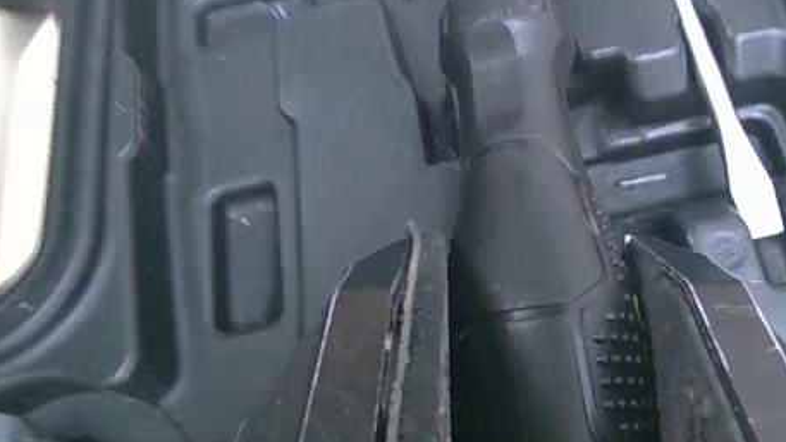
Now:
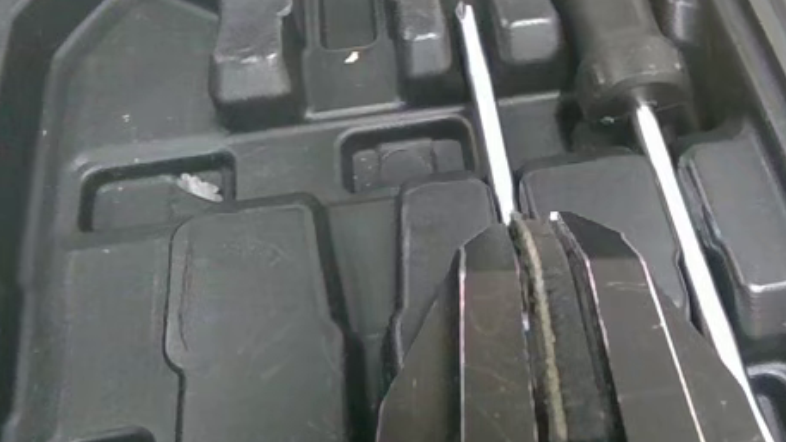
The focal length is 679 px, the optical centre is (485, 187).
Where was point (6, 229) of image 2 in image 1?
[146, 41]
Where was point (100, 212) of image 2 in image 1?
[211, 32]
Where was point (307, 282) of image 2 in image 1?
[382, 55]
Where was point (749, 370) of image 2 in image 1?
[739, 111]
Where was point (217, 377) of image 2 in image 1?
[321, 124]
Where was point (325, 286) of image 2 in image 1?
[397, 56]
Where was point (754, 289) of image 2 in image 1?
[739, 39]
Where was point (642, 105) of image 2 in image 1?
out of view
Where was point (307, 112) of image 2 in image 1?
out of view
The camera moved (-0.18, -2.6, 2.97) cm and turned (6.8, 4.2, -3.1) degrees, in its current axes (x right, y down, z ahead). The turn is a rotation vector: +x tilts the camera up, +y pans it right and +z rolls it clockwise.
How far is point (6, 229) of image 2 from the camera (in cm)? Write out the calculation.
Same point in image 1: (146, 41)
Lens distortion: small
With the camera's turn undone = (146, 41) rotated by (-6.8, -4.2, 3.1) degrees = (96, 100)
Shift in y = 100 - 229 = -129 px
Pixels from centre = 100 - 187 = -87 px
Depth = (focal length · move down - pixels from centre · move ahead) / shift = (679 · (-2.6) - (-87) · 2.97) / (-129) = (-1765.4 - (-258.39)) / (-129) = -1507.01 / (-129) = 11.7 cm
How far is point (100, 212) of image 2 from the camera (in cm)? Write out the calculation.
Same point in image 1: (211, 32)
Lens distortion: small
With the camera's turn undone = (211, 32) rotated by (-6.8, -4.2, 3.1) degrees = (165, 95)
Shift in y = 95 - 212 = -117 px
Pixels from centre = 95 - 187 = -92 px
Depth = (focal length · move down - pixels from centre · move ahead) / shift = (679 · (-2.6) - (-92) · 2.97) / (-117) = (-1765.4 - (-273.24)) / (-117) = -1492.16 / (-117) = 12.8 cm
